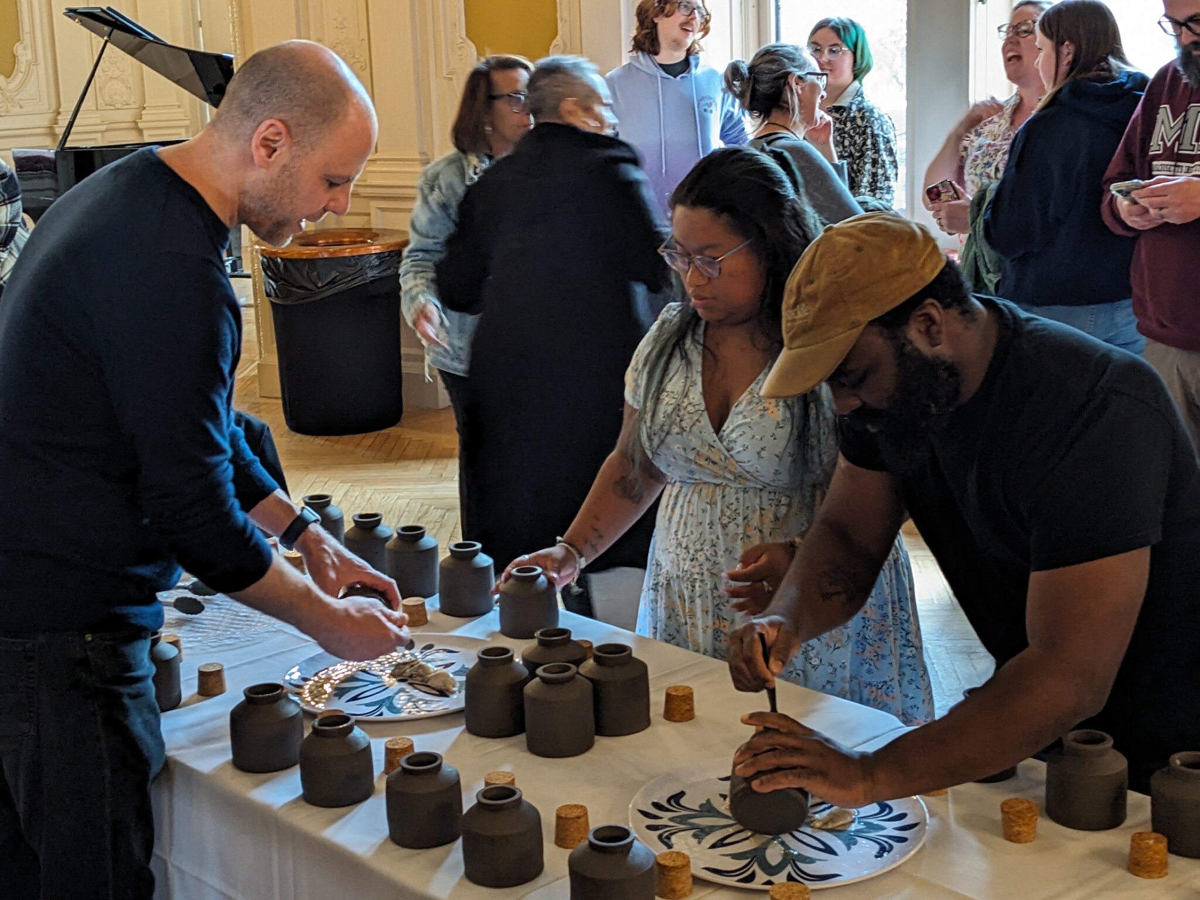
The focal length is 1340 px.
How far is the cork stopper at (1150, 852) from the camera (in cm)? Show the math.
Endpoints: (1147, 831), (1147, 879)
Physical span: about 5.1 cm
Span in pixels = 879 - 831 = 48 px
Depth = focal length * physical span / span in pixels = 1340 * 5.1 / 48 = 142.4 cm
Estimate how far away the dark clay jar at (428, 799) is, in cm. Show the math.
Endpoints: (423, 751), (423, 848)
Physical span: about 11.2 cm
Span in pixels = 848 - 751 = 97 px
Depth = focal length * physical span / span in pixels = 1340 * 11.2 / 97 = 154.7 cm
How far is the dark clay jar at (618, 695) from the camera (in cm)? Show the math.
Endpoints: (614, 643), (614, 736)
Physical span: about 12.8 cm
Span in pixels = 736 - 643 = 93 px
Depth = focal length * physical span / span in pixels = 1340 * 12.8 / 93 = 184.4 cm
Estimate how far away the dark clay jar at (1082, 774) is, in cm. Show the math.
Endpoints: (1086, 729), (1086, 830)
Physical span: about 11.4 cm
Span in pixels = 830 - 729 = 101 px
Depth = focal length * physical span / span in pixels = 1340 * 11.4 / 101 = 151.2 cm
